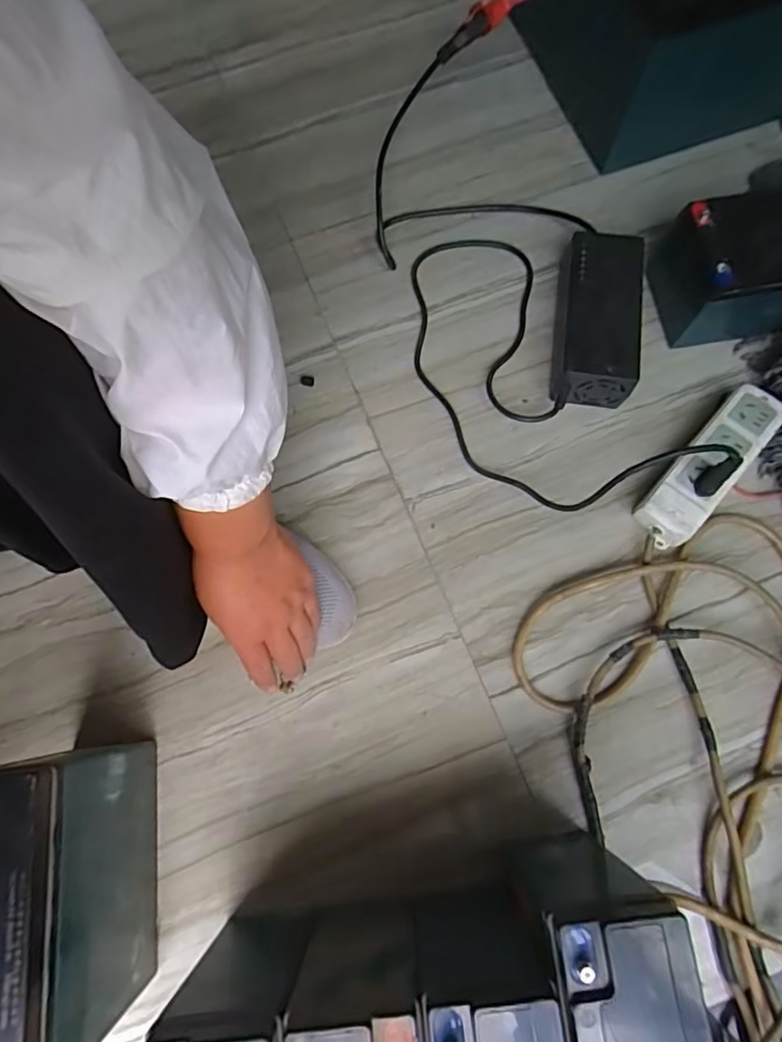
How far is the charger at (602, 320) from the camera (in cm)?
57.7
